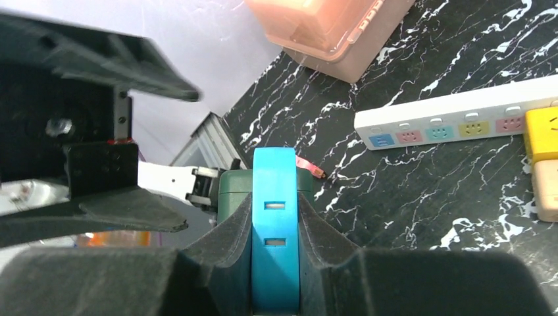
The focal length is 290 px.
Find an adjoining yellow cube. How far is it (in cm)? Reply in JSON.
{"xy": [541, 118], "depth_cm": 32.7}
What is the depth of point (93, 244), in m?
0.658
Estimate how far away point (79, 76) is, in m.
0.158
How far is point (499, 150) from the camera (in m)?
0.393
